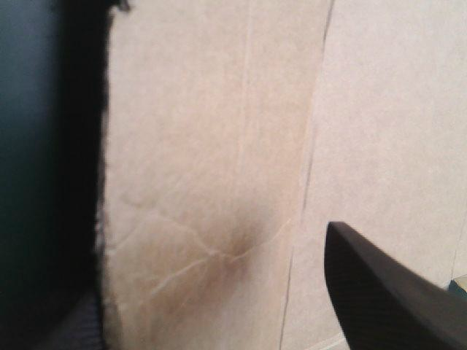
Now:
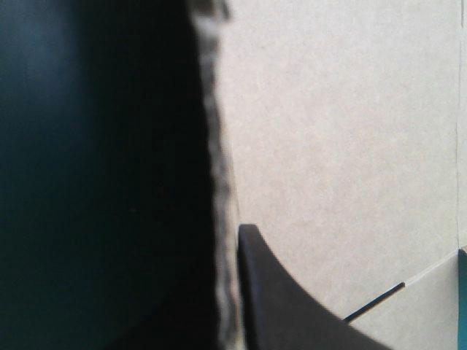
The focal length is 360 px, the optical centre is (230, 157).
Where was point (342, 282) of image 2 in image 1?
hidden
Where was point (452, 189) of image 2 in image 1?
[462, 213]
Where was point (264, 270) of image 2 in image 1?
on the gripper
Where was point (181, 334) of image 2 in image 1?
on the gripper
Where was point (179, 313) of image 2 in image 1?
on the gripper
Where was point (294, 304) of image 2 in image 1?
on the gripper
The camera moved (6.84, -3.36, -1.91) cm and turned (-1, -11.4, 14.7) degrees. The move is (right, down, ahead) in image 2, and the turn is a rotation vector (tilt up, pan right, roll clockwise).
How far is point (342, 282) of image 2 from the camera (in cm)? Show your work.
In image 1: hidden, so can't triangulate
Depth ≈ 20.6 cm
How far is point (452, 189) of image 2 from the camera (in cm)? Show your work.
In image 1: (462, 213)
Lens distortion: small
Corrected for the turn = (462, 213) rotated by (1, 11.4, -14.7) degrees = (587, 134)
Disparity in x = 587 − 452 = 135 px
Pixels from centre = 587 − 230 = 357 px
Depth = (focal length × move right − pixels from centre × move ahead) ÷ disparity = (360 × 6.84 − 357 × (-1.91)) ÷ 135 = (2462.4 − (-681.87)) ÷ 135 = 3144.27 ÷ 135 = 23.3 cm
